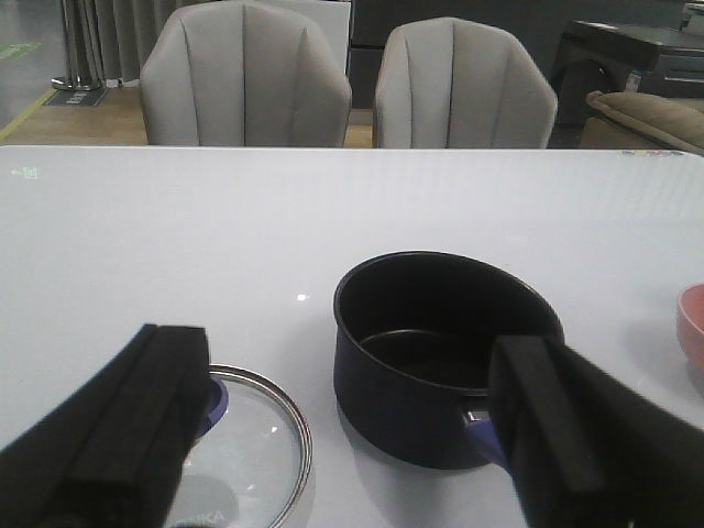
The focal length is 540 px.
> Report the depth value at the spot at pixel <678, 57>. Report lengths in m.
1.805
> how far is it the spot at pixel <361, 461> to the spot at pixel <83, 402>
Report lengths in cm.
33.8
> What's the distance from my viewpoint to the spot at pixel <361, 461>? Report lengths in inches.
15.2
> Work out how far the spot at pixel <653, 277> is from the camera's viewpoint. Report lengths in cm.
64.4
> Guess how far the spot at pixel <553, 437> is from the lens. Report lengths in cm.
8.4
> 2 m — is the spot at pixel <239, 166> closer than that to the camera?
yes
